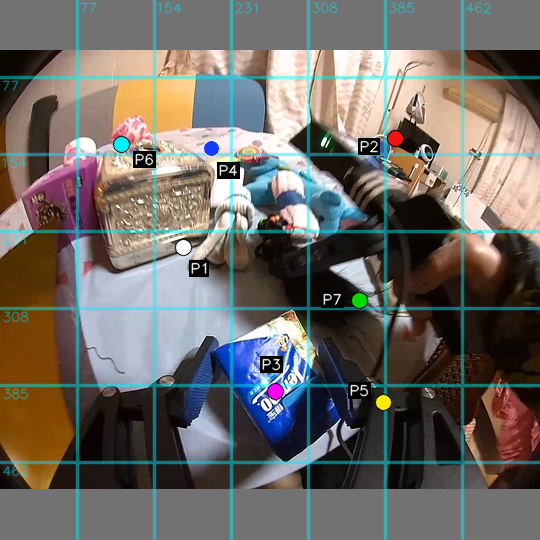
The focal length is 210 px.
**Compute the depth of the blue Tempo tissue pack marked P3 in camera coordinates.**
Around 91 millimetres.

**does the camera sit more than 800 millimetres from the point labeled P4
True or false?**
False.

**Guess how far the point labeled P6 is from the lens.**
Around 201 millimetres.

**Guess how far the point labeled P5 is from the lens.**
Around 59 millimetres.

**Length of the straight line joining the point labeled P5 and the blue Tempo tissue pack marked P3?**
Around 51 millimetres.

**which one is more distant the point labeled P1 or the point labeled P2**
The point labeled P2.

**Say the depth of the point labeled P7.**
Around 224 millimetres.

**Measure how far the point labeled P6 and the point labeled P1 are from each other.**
Around 217 millimetres.

